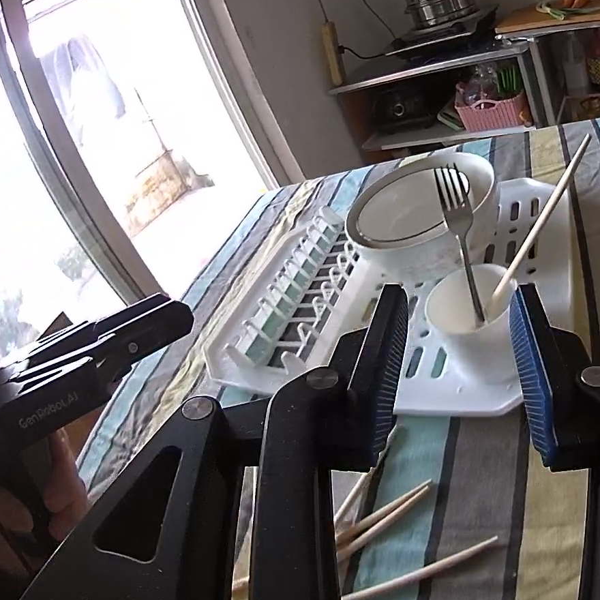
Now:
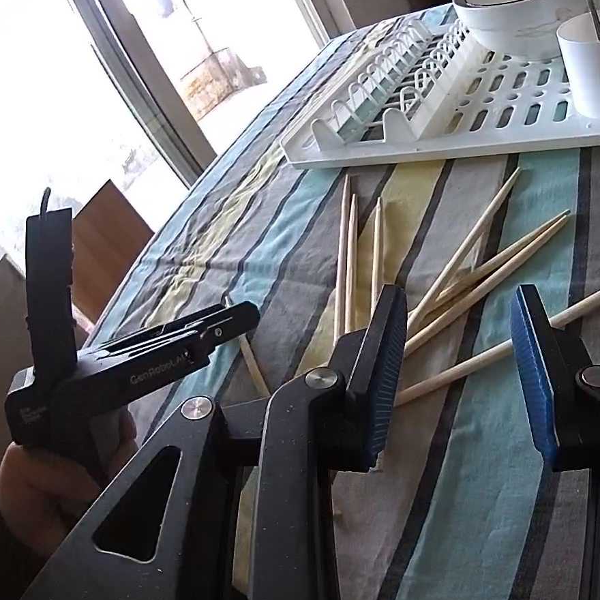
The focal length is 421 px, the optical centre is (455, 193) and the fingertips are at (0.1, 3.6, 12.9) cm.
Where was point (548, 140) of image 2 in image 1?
[418, 411]
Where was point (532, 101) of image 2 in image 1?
[416, 344]
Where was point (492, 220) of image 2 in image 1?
[369, 483]
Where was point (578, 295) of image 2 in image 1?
[431, 558]
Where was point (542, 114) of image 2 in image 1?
[422, 364]
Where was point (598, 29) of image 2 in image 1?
[472, 291]
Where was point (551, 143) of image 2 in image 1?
[424, 412]
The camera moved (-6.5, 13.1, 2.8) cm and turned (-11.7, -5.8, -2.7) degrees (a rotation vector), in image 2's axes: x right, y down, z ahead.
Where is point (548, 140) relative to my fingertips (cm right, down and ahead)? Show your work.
Same point in image 1: (418, 411)
Lens distortion: too large to triangulate
Depth by eye ≈ 27.1 cm
Right of the camera ≈ 6.2 cm
Down from the camera ≈ -3.5 cm
Offset = (right, down, depth) − fingertips = (6.2, -3.5, 27.1) − (0.1, 3.6, 12.9) = (6.1, -7.1, 14.2) cm
Is that point where the fingertips would close? no
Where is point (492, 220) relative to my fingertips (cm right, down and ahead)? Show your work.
Same point in image 1: (369, 483)
Lens distortion: too large to triangulate
Depth by eye ≈ 25.9 cm
Right of the camera = (x − centre x) × depth / focal length = (492 − 455) × 25.9 / 421 = 2.3 cm
Down from the camera = (y − centre y) × depth / focal length = (220 − 193) × 25.9 / 421 = 1.7 cm
Offset = (right, down, depth) − fingertips = (2.3, 1.7, 25.9) − (0.1, 3.6, 12.9) = (2.2, -1.9, 13.0) cm
Is that point where the fingertips would close? no
